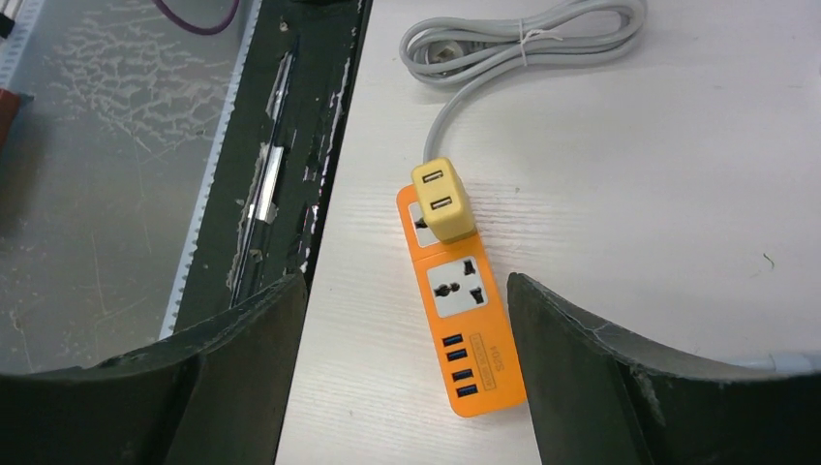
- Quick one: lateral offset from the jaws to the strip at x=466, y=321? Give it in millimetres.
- right 38 millimetres
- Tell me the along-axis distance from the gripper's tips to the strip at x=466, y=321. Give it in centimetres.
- 4.3 centimetres
